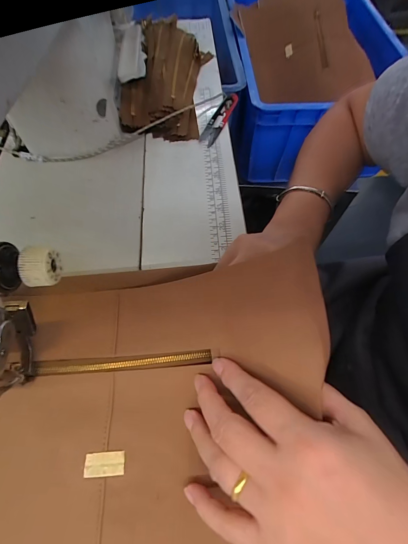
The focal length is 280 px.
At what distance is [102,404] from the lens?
0.219 metres

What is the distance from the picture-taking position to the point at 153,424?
21.4cm

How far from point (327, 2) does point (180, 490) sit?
88.7 centimetres

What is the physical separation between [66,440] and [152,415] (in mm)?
64

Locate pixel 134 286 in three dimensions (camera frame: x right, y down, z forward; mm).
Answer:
(-65, 13, 263)

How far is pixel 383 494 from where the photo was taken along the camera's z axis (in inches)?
5.61

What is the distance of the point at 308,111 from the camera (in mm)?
522

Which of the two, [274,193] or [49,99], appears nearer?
[49,99]

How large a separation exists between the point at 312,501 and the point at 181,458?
100 millimetres

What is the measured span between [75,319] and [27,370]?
5.2 centimetres

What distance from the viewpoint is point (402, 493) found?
0.483 ft

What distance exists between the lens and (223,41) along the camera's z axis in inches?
17.30

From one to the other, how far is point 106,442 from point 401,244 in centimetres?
29.8

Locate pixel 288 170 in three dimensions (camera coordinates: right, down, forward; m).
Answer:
(0.199, -0.239, 0.656)

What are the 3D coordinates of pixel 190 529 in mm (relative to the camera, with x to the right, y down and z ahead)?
(-9, 170, 184)

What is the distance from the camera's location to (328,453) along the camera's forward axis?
0.145 meters

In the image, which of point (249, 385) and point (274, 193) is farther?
point (274, 193)

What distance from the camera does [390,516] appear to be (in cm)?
13.9

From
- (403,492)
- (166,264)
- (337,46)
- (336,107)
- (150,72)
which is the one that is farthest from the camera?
(337,46)

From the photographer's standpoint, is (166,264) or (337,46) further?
(337,46)

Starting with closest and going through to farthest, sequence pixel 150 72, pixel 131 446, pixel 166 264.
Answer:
pixel 131 446
pixel 166 264
pixel 150 72

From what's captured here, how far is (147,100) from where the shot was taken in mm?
371

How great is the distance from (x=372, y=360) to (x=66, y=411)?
1.132 ft
